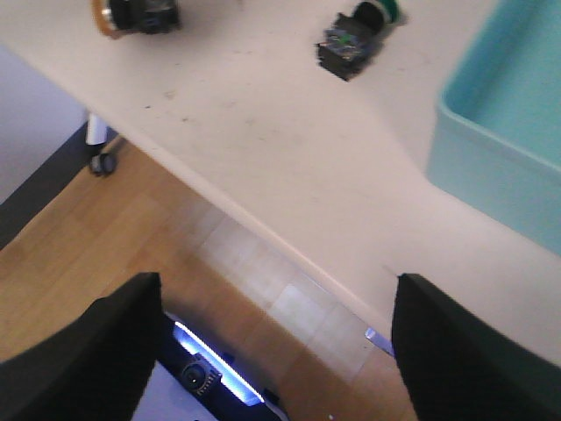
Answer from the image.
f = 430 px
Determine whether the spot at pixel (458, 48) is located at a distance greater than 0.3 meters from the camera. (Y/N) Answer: Y
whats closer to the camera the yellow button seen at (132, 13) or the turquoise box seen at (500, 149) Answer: The turquoise box
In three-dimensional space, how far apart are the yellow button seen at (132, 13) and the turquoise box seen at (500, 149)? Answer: About 0.332 meters
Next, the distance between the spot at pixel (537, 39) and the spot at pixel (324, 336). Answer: About 0.797 meters
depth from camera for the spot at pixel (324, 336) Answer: About 1.012 meters
